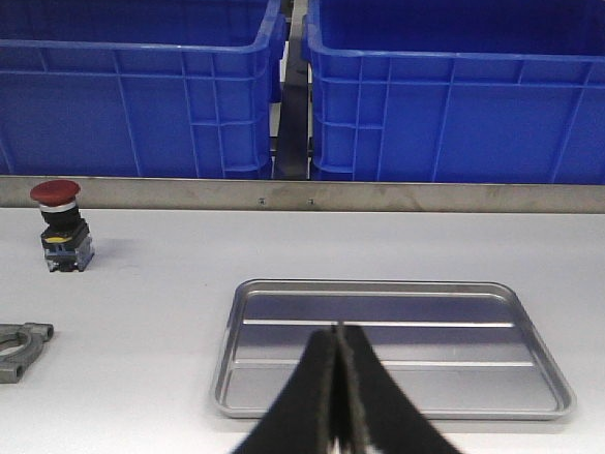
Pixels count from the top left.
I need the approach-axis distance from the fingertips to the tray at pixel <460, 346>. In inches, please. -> Roughly 9.1 in
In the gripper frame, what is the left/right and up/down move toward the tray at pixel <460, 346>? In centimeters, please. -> Right 9.5 cm; down 14.8 cm
